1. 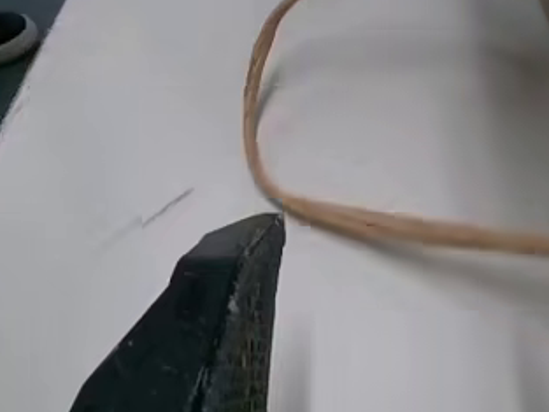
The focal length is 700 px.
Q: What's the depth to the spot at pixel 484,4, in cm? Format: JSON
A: {"value_cm": 21.8}
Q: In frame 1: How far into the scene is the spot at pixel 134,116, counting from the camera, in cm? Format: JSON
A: {"value_cm": 19.0}
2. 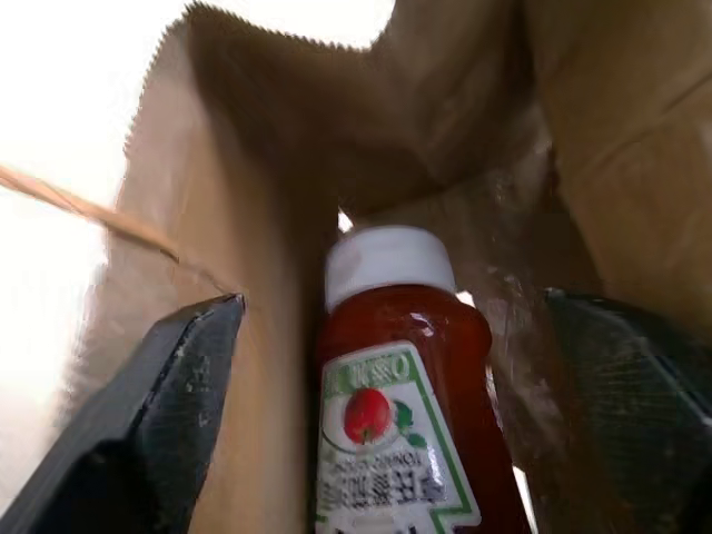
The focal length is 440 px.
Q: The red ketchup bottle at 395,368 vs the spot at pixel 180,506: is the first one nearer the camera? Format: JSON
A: {"value": false}
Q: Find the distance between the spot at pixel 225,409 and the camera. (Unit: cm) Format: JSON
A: {"value_cm": 9.5}
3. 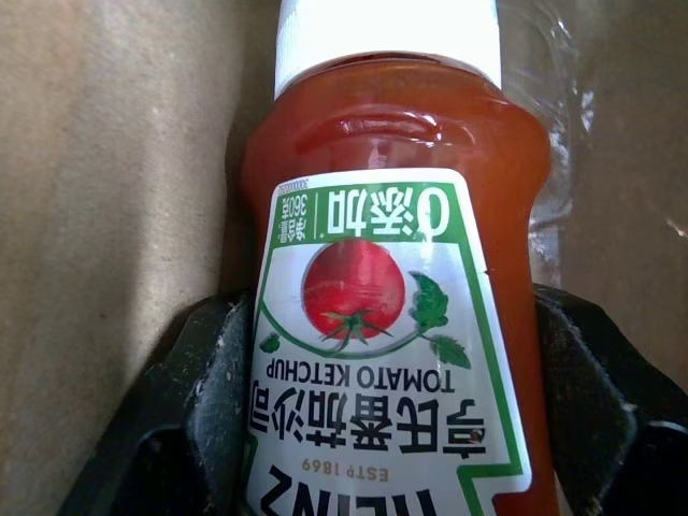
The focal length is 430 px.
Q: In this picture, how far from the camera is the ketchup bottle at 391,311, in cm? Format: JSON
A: {"value_cm": 6.7}
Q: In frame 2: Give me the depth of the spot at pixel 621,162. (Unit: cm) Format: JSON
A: {"value_cm": 8.0}
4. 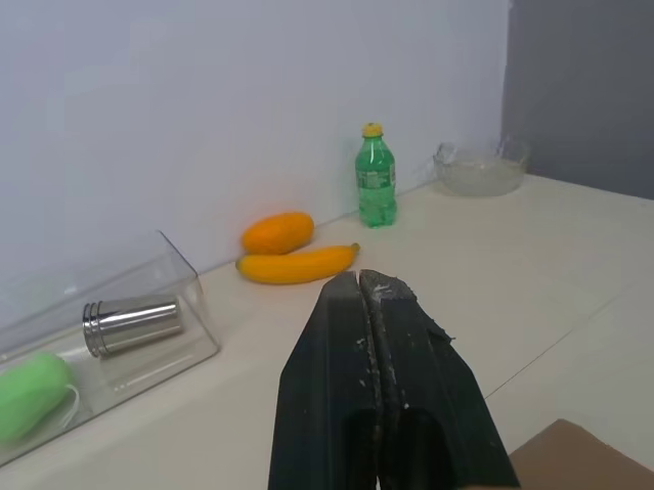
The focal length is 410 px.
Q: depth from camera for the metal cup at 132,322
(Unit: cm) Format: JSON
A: {"value_cm": 45.0}
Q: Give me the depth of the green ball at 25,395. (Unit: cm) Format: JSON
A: {"value_cm": 37.1}
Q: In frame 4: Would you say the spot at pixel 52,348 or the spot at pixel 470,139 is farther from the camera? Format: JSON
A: {"value": "spot at pixel 470,139"}
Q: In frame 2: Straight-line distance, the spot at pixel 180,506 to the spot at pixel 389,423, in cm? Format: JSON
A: {"value_cm": 4.8}
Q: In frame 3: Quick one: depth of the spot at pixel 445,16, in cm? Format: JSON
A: {"value_cm": 7.7}
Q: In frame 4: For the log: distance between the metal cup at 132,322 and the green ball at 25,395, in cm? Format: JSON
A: {"value_cm": 11.4}
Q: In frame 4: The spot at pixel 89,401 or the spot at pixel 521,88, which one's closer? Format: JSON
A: {"value": "spot at pixel 89,401"}
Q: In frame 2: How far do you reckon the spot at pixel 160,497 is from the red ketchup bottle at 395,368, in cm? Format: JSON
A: {"value_cm": 5.8}
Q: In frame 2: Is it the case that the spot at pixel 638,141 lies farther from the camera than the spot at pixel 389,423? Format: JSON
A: {"value": false}
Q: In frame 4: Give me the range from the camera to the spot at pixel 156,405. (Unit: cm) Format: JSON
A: {"value_cm": 39.0}
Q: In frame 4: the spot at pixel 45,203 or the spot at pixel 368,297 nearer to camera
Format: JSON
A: {"value": "spot at pixel 368,297"}
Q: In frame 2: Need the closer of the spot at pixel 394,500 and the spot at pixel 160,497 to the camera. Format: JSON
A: {"value": "spot at pixel 160,497"}
